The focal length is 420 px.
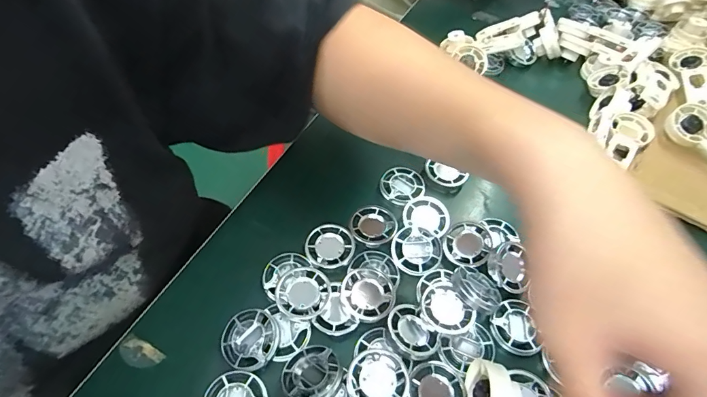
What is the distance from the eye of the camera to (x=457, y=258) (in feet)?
1.081

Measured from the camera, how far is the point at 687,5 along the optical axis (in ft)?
1.761

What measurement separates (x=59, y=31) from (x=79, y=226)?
123 millimetres

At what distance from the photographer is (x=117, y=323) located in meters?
0.327

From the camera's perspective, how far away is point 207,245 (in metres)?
0.329

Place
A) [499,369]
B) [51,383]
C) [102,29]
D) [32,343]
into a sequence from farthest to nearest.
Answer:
1. [51,383]
2. [32,343]
3. [499,369]
4. [102,29]

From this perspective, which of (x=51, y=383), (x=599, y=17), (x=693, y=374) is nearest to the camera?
(x=693, y=374)

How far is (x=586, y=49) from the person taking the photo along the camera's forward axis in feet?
1.616

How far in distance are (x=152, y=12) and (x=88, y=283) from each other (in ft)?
0.662

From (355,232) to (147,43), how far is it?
0.192m

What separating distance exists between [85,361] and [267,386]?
16.9cm

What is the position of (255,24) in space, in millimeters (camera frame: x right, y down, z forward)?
(-59, -104, 250)

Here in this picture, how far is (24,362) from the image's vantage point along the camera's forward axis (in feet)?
0.926

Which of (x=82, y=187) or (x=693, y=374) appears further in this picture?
(x=82, y=187)

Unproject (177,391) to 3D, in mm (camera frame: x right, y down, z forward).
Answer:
(-112, 123, 265)

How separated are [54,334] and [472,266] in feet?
1.009

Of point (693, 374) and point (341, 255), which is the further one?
point (341, 255)

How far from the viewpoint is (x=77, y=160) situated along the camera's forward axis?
0.248 meters

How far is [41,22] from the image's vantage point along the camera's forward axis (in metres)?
0.184

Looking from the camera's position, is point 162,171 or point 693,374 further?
point 162,171

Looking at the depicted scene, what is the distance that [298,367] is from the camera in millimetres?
270

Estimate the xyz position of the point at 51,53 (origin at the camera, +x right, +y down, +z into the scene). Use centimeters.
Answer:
(-14.2, -6.8, 19.5)

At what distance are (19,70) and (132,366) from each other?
18.8 cm
